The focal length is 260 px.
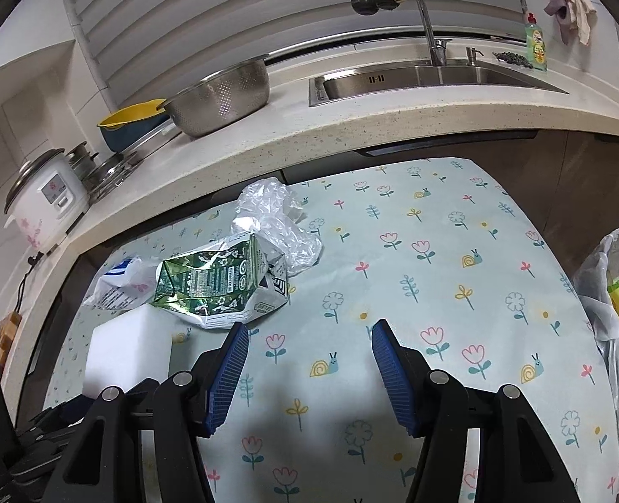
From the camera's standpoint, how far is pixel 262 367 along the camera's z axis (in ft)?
0.559

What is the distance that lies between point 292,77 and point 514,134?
0.671 metres

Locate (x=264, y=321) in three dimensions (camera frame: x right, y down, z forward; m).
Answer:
(-0.035, 0.055, 0.199)

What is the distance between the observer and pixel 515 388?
5.9cm

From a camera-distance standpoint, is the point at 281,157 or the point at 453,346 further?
the point at 281,157

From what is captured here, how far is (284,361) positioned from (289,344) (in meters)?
0.014

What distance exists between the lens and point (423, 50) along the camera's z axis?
0.602 m

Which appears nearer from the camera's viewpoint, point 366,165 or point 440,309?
point 440,309

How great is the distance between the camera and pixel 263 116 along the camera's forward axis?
424 mm

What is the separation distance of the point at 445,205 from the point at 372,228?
7.9cm

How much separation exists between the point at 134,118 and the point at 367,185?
88.3 cm

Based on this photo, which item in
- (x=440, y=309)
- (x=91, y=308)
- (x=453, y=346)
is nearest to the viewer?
(x=453, y=346)

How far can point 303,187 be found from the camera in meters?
0.324

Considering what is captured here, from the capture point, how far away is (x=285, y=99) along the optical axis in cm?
48.5

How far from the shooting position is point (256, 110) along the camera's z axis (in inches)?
19.04

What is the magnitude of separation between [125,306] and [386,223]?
0.962 ft

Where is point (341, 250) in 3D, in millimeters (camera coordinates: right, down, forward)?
(28, -1, 228)

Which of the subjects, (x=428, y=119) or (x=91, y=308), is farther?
(x=91, y=308)

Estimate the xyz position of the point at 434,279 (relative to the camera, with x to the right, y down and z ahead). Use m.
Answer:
(0.092, 0.020, 0.176)

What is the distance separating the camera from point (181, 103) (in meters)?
0.415

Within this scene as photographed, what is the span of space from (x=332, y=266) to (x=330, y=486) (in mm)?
166

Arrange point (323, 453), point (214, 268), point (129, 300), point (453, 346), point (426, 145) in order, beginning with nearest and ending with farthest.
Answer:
point (323, 453)
point (453, 346)
point (214, 268)
point (129, 300)
point (426, 145)

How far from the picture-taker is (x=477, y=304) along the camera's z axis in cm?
15.1
